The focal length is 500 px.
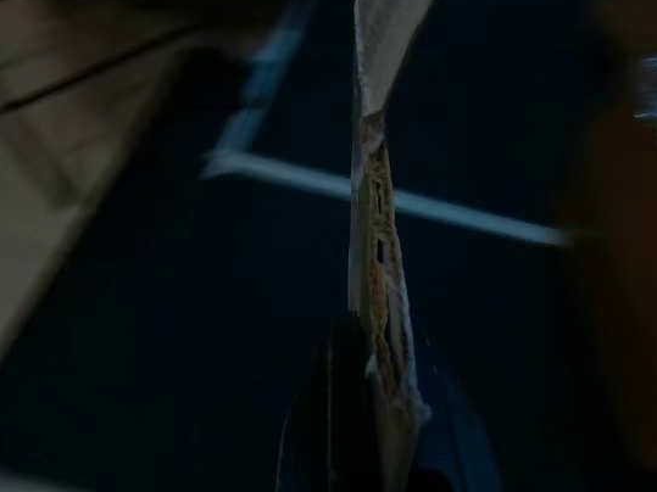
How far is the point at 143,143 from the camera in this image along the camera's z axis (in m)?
0.910

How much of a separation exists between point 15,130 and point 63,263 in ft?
0.747

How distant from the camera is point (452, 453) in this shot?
0.065m

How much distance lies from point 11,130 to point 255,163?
392 millimetres

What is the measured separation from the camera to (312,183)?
2.823ft

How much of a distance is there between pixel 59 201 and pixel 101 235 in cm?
13.2

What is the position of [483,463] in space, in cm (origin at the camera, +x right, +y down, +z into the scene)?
(2.1, 2.9, 6.6)

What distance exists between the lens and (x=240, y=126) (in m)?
0.929

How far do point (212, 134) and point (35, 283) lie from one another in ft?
1.280

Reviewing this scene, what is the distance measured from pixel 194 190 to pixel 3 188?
0.368 metres

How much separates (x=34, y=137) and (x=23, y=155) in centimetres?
8.7

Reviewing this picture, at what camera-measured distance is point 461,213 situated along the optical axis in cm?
83.2

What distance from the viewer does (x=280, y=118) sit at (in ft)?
3.078

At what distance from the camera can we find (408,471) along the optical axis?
65mm

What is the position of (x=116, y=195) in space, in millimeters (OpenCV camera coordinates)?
(-363, -87, 854)

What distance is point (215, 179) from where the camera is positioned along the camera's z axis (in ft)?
2.840

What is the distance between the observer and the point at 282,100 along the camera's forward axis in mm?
963

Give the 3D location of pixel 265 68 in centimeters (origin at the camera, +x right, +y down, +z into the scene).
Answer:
(-12.8, -35.9, 101.1)
